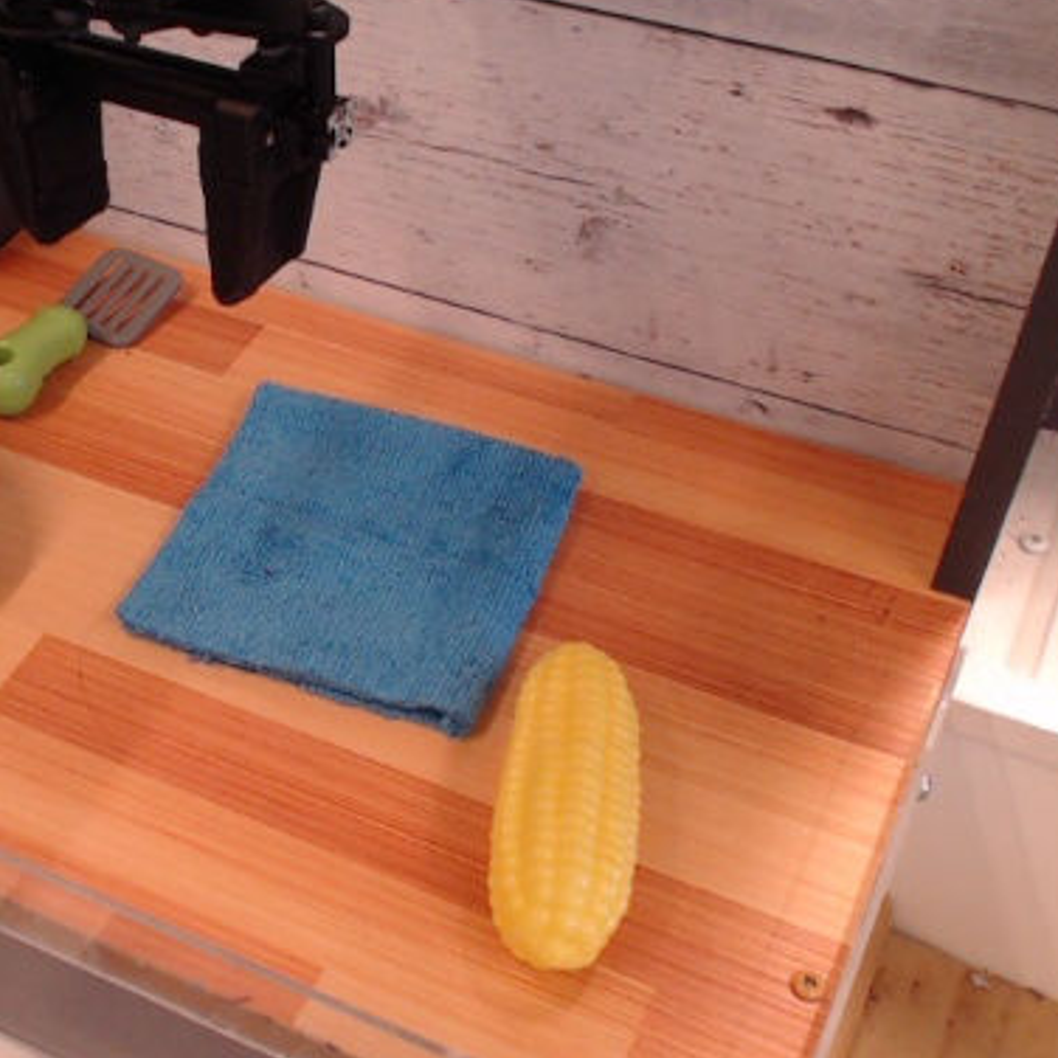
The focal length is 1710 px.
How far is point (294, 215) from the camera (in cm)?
38.6
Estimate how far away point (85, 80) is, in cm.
37.7
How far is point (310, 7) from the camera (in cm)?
34.4
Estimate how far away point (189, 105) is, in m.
0.365
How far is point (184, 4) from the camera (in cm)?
34.8
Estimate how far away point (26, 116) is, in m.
0.386
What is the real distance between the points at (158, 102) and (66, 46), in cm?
2.7
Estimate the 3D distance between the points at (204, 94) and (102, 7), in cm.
2.7
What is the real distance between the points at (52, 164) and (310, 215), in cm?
6.4
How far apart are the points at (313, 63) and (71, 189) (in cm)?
8.8
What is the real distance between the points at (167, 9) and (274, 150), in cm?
3.5
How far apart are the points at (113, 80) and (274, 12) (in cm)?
4.6
